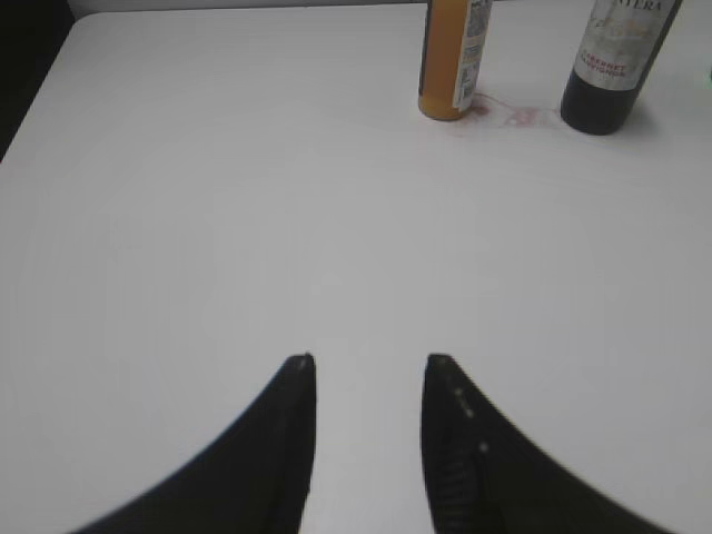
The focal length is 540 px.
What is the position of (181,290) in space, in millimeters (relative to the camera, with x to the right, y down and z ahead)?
(-123, 28, 377)

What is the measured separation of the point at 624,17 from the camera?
0.411m

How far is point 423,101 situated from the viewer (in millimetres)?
503

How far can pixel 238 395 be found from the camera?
329 millimetres

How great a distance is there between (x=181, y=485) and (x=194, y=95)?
19.97 inches

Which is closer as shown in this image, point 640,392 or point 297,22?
point 640,392

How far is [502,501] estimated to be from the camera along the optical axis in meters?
0.067

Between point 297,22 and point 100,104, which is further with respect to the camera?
point 297,22

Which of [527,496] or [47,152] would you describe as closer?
[527,496]

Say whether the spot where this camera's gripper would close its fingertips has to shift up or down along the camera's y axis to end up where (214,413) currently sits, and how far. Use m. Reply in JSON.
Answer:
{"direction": "down", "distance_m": 0.063}

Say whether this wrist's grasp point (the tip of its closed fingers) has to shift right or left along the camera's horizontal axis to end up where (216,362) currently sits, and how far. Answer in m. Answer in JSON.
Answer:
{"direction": "left", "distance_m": 0.092}

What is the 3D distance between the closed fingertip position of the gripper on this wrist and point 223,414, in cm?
22.7

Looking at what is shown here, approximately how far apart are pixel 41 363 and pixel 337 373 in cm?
18.3

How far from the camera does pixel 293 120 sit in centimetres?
50.2

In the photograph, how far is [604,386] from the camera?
335 millimetres

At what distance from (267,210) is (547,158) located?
0.794ft

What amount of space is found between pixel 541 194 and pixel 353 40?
0.280m

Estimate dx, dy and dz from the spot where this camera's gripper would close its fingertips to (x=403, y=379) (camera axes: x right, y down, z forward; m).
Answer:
(0.025, 0.047, 0.216)

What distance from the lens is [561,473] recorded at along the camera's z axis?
7.5 centimetres

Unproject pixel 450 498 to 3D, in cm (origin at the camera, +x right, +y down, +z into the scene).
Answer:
(1.5, 4.1, 9.1)

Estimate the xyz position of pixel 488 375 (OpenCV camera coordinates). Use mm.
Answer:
(80, 78, 339)

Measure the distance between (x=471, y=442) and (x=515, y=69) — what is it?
54.0cm

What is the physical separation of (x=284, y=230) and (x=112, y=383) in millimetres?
155

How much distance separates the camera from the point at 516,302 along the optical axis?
1.228 ft

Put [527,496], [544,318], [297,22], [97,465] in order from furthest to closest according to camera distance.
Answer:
[297,22]
[544,318]
[97,465]
[527,496]

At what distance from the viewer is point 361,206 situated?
43.2 cm

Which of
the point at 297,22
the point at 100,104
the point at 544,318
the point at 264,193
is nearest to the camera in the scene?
the point at 544,318
